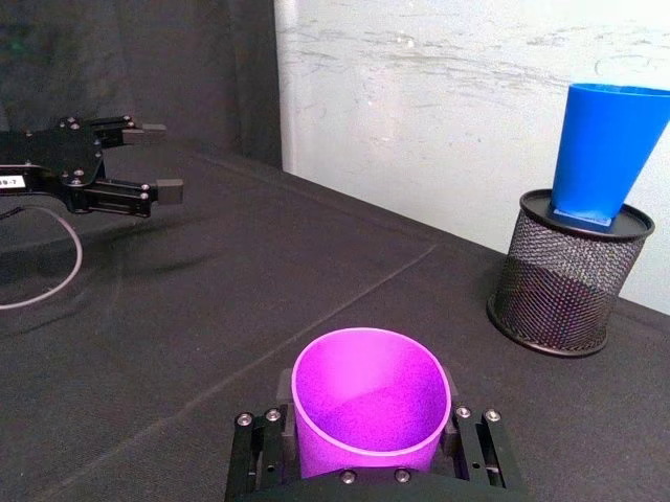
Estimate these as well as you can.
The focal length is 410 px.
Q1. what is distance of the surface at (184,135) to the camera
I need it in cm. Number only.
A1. 82.5

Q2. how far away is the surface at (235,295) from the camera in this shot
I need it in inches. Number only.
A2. 13.6

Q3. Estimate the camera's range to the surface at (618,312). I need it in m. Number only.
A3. 0.341

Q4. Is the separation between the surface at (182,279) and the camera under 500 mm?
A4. yes

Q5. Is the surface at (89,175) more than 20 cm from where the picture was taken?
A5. yes

